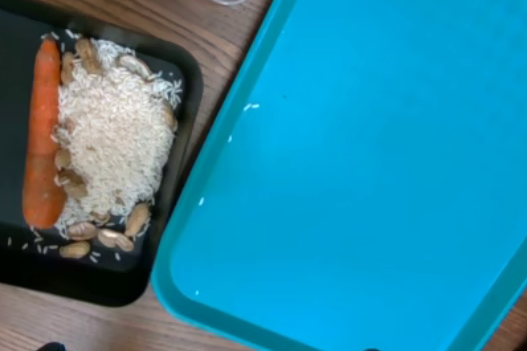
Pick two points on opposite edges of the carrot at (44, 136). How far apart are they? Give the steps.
True span ≈ 12.6 cm
Endpoints: (44, 40), (44, 228)
Apparent span = 228 − 40 = 188 px
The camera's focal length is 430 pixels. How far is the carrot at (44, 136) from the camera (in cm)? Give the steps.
Depth = focal length × true span / apparent span = 430 × 12.6 / 188 = 28.8 cm
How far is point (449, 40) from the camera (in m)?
0.313
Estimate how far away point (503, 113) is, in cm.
33.4
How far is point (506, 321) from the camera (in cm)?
39.7
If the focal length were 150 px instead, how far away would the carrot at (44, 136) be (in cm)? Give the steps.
Depth = focal length × true span / apparent span = 150 × 12.6 / 188 = 10.1 cm
